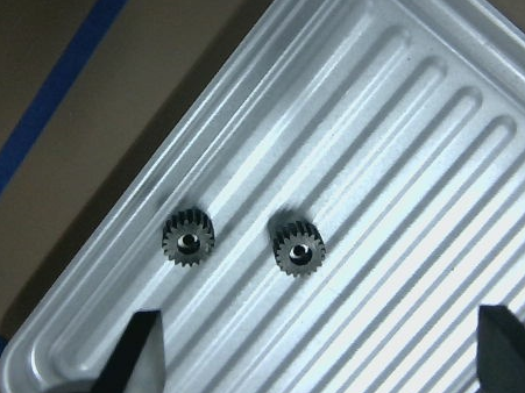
- gripper tip distance to the gear at <187, 241>: 83 millimetres.
